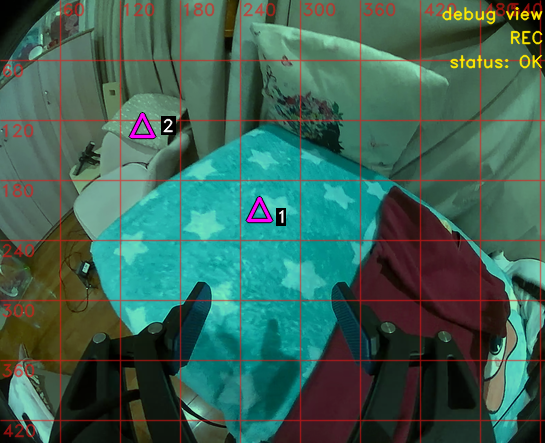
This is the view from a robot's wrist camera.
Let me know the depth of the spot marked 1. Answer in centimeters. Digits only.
31.1
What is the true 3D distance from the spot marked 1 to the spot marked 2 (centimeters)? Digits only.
85.6
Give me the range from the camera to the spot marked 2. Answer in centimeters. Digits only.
74.4
